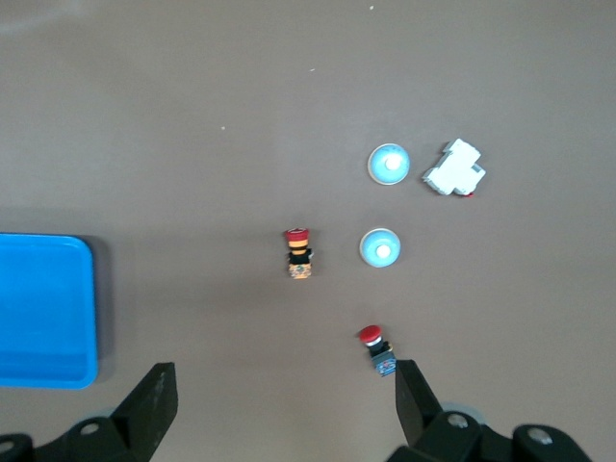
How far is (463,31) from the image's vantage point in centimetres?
56.6

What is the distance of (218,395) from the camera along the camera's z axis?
0.66m

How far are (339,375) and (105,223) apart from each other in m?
0.47

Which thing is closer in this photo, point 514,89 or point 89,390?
point 514,89

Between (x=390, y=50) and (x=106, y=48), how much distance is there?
44.5cm

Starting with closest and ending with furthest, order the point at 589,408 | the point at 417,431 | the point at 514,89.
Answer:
the point at 417,431 → the point at 514,89 → the point at 589,408

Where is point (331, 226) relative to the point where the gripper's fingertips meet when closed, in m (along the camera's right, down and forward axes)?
(0.046, -0.069, 0.448)

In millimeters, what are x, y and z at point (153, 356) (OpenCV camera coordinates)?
(-275, 217, 649)

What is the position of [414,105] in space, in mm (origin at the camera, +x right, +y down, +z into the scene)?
(164, -200, 583)

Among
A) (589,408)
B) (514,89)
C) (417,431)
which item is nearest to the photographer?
(417,431)

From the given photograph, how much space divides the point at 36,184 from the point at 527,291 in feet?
2.75

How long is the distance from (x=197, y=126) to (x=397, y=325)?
46.6 centimetres

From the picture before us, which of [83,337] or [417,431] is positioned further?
[83,337]

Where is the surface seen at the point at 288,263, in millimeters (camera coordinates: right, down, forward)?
(-36, 51, 621)

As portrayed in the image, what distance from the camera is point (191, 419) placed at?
2.177ft

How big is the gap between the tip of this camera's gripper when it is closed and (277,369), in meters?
0.52

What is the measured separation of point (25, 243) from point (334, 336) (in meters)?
0.53

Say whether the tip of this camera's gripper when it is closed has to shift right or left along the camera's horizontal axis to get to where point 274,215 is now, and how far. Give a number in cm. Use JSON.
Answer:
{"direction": "left", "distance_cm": 4.7}

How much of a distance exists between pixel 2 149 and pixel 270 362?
22.39 inches

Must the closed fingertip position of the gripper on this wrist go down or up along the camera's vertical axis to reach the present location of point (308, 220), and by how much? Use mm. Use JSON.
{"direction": "up", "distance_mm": 79}

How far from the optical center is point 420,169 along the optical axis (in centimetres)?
59.7

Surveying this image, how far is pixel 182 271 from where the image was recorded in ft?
2.06

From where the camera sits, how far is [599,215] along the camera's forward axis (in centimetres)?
59.8

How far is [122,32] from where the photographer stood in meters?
0.58

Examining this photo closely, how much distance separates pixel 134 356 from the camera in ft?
2.13

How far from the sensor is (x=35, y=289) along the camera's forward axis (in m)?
0.63

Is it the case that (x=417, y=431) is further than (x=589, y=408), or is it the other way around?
(x=589, y=408)
